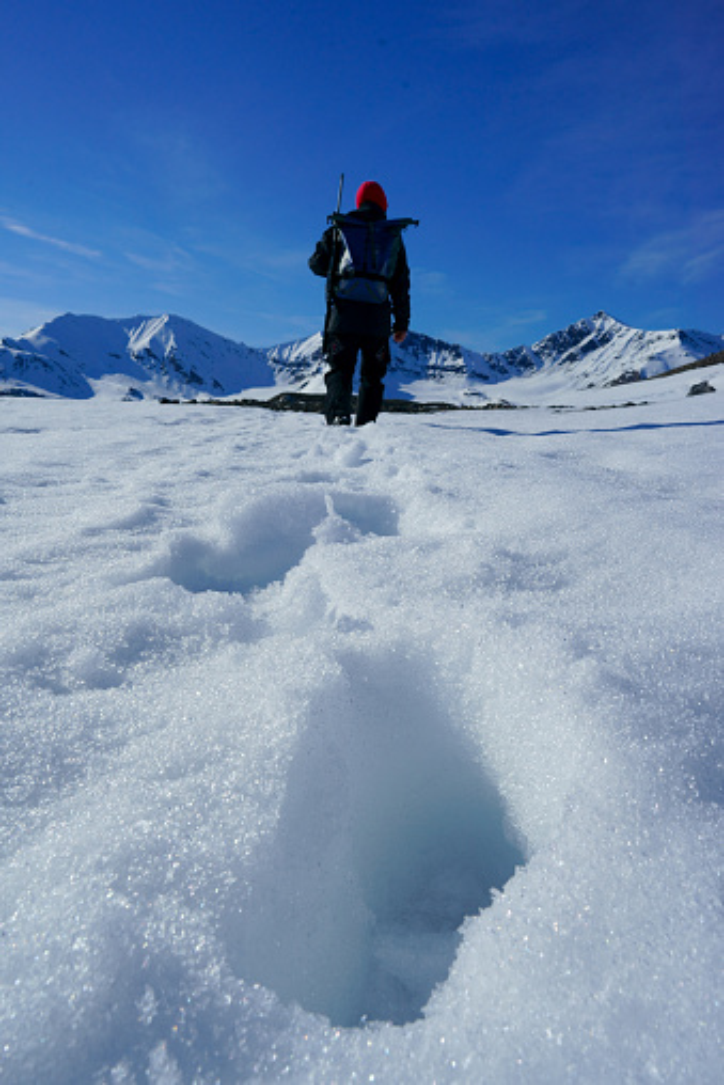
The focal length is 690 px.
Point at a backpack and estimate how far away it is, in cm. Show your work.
Pixel: (366, 257)
Endpoints: (355, 300), (379, 218)
Span in pixels = √((379 − 355)² + (300 − 218)²) = 85 px
Actual span ≈ 60.8 cm
Distance = focal length × actual span ÷ span in pixels = 690 × 60.8 ÷ 85 = 493.6 cm
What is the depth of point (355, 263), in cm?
494.1
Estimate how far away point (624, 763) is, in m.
1.566
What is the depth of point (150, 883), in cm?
143.9
